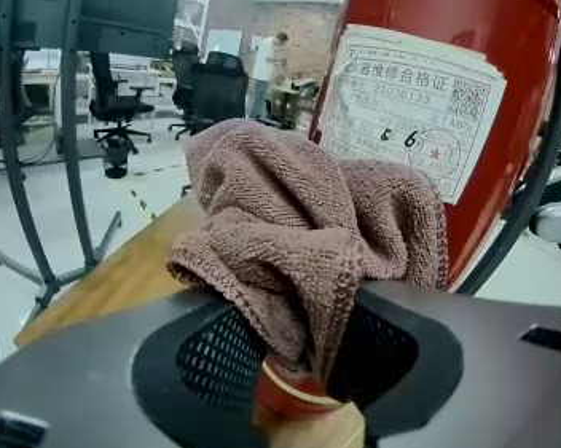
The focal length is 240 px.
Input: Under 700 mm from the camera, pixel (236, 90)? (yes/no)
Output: no
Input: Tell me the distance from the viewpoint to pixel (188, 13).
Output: That's 2481 mm.
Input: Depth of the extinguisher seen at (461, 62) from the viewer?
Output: Depth: 59 mm.
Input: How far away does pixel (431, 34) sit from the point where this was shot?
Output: 59 mm or so.
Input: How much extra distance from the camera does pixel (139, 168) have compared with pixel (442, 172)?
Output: Close to 1823 mm.
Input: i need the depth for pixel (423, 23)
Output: Its depth is about 58 mm.
